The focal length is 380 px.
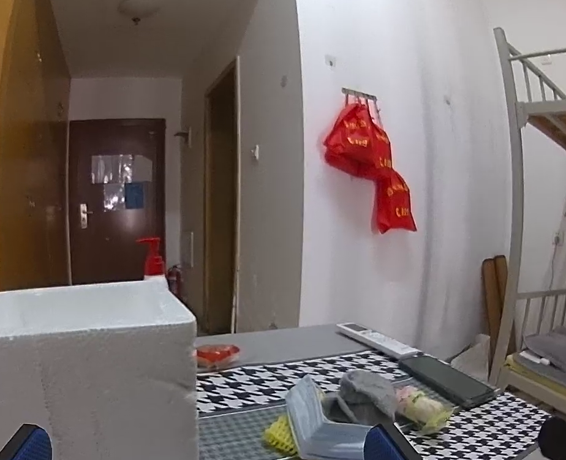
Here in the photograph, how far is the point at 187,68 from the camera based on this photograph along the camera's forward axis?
3650 mm

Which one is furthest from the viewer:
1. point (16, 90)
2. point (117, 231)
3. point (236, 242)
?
point (117, 231)

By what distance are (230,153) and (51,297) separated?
2.70 meters

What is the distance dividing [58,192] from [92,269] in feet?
3.31

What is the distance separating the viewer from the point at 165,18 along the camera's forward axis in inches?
99.30

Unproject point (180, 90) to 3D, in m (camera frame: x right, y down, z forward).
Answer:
(-1.055, -1.607, 3.933)

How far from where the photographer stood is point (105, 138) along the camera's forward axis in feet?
11.80

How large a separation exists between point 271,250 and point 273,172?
39.0 cm

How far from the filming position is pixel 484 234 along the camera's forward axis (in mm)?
2193

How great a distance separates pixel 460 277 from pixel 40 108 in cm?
281.2

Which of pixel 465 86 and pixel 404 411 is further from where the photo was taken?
pixel 465 86

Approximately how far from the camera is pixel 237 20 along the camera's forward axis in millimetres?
2310

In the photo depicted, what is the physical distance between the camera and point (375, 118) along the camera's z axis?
176.1cm

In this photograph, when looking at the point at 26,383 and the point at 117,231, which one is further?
the point at 117,231

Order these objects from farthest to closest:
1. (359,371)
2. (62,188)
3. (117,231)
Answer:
(117,231) → (62,188) → (359,371)

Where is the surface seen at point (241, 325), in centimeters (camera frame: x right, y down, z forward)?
(-25.3, 59.2, 228.0)

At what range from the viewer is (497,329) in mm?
2136

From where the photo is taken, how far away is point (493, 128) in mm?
2226

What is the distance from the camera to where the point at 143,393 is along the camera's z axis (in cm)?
21.5

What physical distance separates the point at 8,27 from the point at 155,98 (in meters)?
2.75

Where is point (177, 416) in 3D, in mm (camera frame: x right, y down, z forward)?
(-70, 127, 227)

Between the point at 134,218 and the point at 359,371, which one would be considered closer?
the point at 359,371

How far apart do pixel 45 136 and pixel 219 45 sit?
1.46 meters
